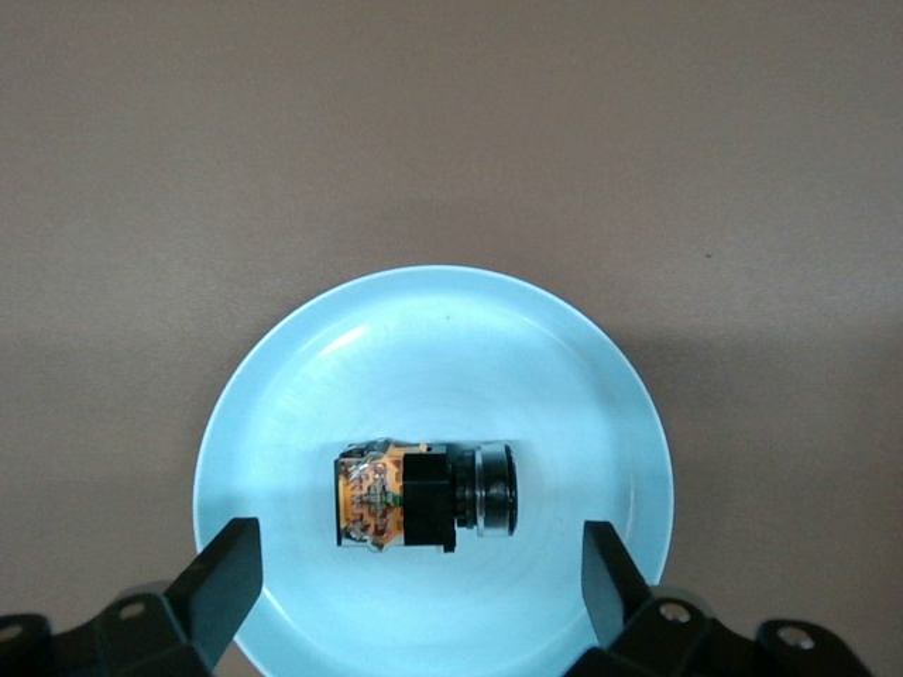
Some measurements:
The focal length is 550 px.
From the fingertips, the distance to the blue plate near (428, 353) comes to 3 inches.
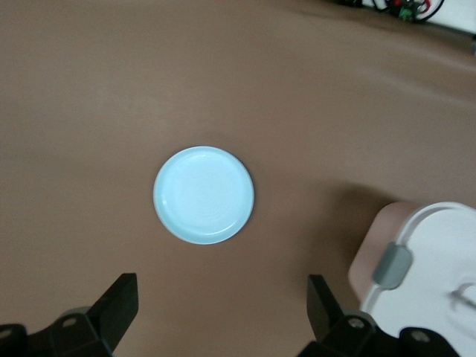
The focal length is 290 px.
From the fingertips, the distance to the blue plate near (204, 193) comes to 16 inches.
